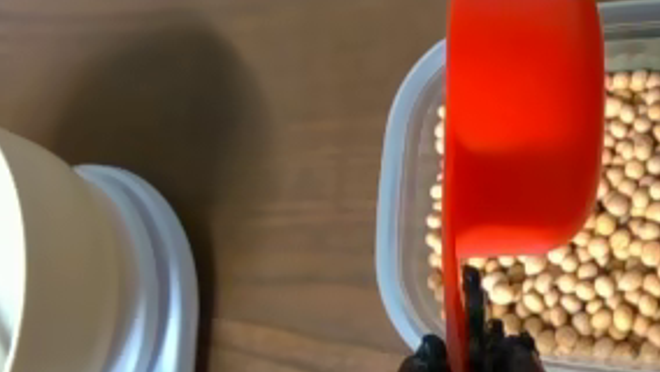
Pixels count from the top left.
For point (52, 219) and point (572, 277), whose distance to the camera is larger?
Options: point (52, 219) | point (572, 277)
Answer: point (52, 219)
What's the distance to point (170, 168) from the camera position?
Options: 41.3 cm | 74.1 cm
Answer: 41.3 cm
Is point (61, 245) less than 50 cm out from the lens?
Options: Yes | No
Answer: Yes
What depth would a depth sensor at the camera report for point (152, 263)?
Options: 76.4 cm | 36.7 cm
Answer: 36.7 cm
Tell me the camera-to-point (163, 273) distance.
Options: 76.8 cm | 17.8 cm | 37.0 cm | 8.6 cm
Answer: 37.0 cm
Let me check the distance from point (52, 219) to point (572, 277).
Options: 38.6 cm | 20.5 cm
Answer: 20.5 cm
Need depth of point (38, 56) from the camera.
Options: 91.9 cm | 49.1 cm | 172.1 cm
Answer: 49.1 cm
